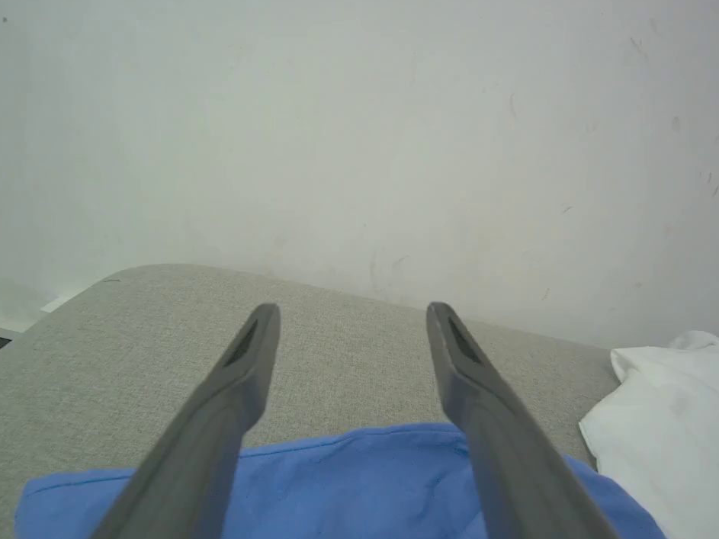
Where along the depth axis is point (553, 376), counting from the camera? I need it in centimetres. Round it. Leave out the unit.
35

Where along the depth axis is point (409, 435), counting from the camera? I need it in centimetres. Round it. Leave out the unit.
24

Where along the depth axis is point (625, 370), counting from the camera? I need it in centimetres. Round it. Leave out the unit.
35

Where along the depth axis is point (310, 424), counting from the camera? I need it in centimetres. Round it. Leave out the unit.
25

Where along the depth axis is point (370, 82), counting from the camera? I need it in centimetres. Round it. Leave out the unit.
45

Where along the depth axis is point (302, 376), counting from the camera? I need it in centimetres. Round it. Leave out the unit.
29

